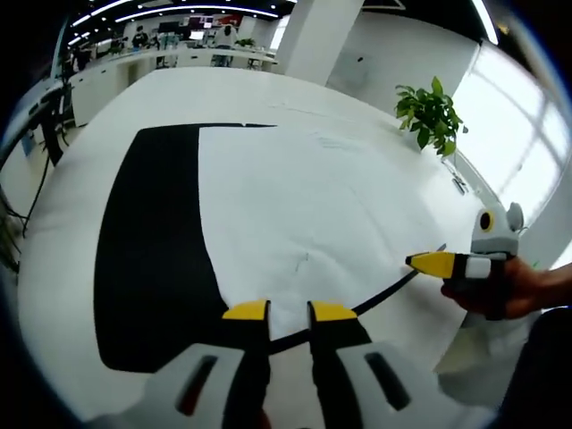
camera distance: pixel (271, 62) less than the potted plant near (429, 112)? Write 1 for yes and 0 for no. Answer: 0
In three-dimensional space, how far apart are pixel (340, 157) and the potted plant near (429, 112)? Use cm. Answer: About 69.6 cm
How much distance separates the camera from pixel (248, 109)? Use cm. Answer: About 35.0 cm
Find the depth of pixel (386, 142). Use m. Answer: About 0.528 m
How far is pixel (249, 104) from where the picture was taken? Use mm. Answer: About 375 mm
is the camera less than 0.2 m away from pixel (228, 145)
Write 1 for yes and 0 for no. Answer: 0
